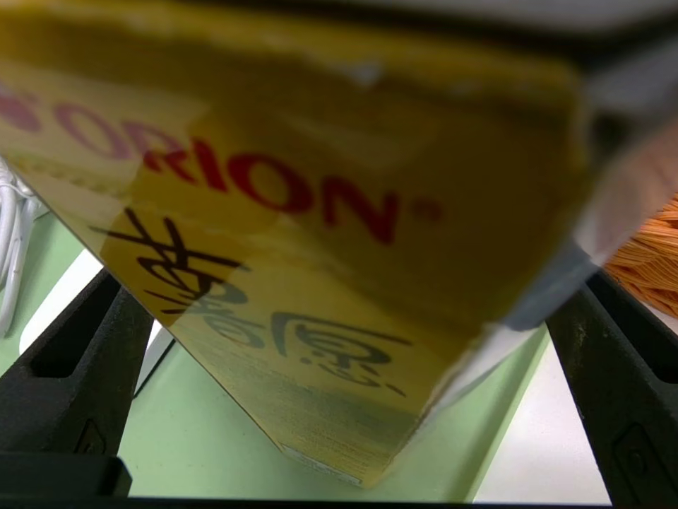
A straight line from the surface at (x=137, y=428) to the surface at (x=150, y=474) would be 0.9 inches long.
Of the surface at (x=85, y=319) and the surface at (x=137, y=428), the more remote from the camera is the surface at (x=137, y=428).
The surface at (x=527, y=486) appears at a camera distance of 8.0 inches.
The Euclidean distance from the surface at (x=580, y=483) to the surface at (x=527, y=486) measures 0.9 inches.
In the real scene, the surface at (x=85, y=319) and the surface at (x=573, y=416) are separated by 8.5 inches, point to point.
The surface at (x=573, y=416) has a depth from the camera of 8.6 inches.
